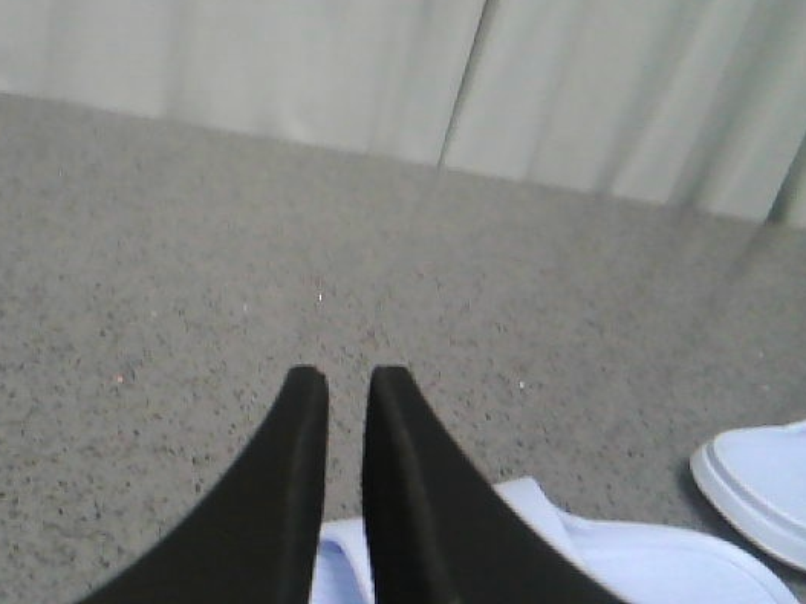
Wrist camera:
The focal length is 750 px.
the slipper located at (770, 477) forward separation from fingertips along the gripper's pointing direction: 21 cm.
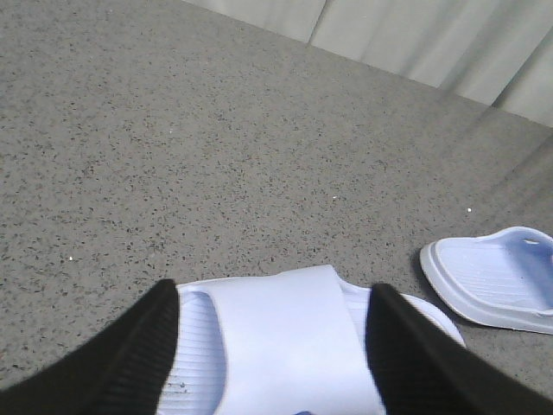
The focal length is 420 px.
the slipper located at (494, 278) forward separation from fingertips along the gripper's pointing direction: 24 cm.
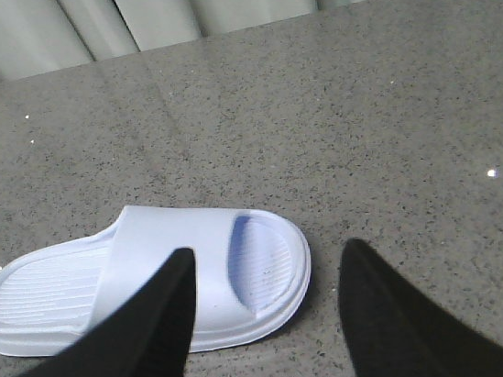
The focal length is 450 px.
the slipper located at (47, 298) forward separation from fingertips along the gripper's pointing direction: 16 cm.
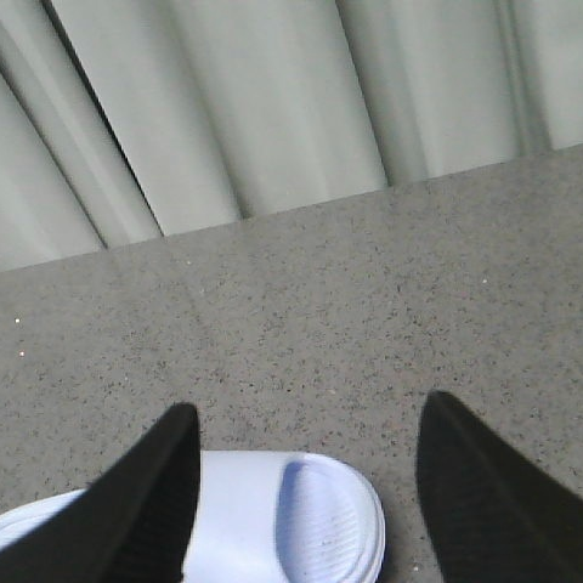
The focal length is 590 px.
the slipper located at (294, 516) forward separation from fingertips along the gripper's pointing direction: 15 cm.
